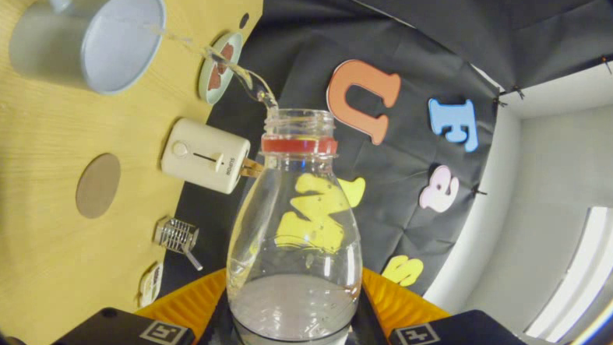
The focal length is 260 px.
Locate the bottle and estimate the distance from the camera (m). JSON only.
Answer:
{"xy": [294, 252], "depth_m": 0.095}

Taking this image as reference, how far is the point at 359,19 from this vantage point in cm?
82.7

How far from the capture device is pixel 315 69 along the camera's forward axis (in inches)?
32.13

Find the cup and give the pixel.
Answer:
(89,39)

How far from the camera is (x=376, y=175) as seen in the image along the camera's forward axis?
38.14 inches

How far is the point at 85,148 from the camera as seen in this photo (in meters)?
0.202

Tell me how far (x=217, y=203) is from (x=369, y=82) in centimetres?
73.9

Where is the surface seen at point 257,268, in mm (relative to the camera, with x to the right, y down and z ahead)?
(-19, 45, 95)

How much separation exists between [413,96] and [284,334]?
108.6cm

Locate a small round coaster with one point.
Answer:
(215, 74)

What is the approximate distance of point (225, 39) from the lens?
0.458m

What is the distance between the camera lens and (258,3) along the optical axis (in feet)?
1.939

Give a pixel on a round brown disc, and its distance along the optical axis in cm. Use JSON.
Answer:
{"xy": [98, 186], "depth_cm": 24.7}

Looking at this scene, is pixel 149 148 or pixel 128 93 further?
pixel 149 148

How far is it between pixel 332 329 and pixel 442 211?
1.238 metres

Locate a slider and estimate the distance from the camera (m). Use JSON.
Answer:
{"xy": [213, 159], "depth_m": 0.437}

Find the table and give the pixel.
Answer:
(22,191)

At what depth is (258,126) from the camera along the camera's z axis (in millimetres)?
791

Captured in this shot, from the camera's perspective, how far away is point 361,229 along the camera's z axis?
0.995 metres

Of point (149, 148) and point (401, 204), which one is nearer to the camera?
point (149, 148)

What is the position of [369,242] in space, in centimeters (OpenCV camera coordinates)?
(26.9, 34.0, 102.3)

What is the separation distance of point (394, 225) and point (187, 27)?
3.516 ft

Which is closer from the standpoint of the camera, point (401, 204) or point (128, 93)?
point (128, 93)
